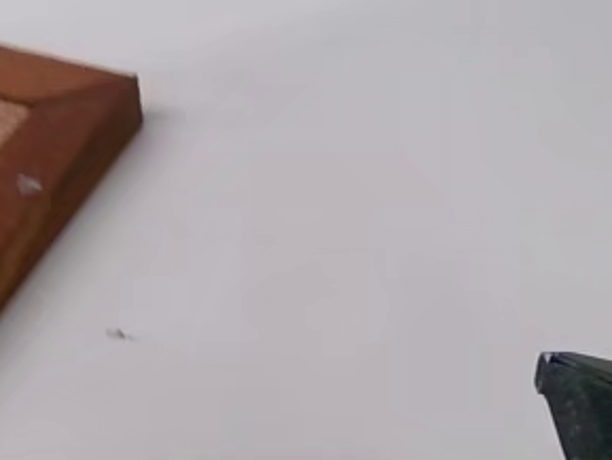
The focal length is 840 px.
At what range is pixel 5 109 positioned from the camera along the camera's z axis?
0.197 metres

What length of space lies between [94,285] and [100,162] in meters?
0.034

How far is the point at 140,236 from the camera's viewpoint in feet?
0.606

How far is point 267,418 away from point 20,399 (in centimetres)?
4.8

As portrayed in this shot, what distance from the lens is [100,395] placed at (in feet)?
0.510

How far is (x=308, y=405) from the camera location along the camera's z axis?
15.7 centimetres

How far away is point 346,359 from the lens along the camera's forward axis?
0.165 metres

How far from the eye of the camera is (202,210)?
19.1 cm

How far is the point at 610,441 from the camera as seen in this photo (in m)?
0.094

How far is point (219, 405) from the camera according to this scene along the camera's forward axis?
0.156 m

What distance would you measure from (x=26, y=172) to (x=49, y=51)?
0.065m

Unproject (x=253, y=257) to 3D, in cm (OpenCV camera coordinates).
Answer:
(-1.2, 0.6, 18.2)

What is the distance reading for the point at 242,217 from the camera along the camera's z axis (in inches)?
7.50

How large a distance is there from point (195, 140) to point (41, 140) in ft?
0.129

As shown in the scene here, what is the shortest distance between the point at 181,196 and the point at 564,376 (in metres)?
0.110

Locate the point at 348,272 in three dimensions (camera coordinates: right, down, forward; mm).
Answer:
(9, 9, 181)

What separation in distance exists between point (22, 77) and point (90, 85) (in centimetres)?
1.8

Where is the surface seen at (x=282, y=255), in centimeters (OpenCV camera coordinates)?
(-0.5, 0.6, 18.3)
